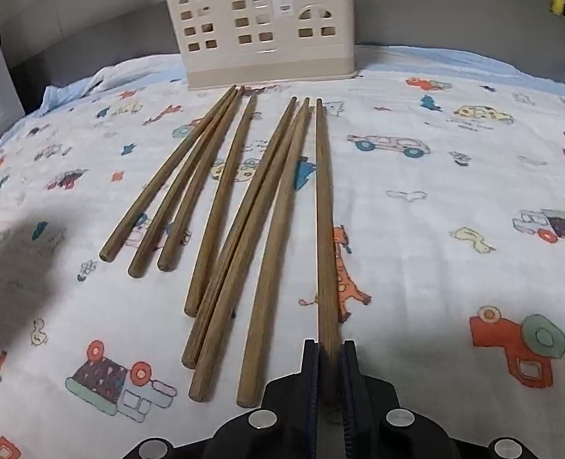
[INFO] point [460, 25] ↔ the cream holder near [269, 41] distance: 24 cm
[INFO] the cream holder near [269, 41] camera range: 32 cm
[INFO] viewer distance to the cloth near [526, 287]: 13 cm
[INFO] measured depth of point [294, 162]: 22 cm
[INFO] depth to point [335, 264]: 16 cm
[INFO] camera range to point [290, 169]: 21 cm
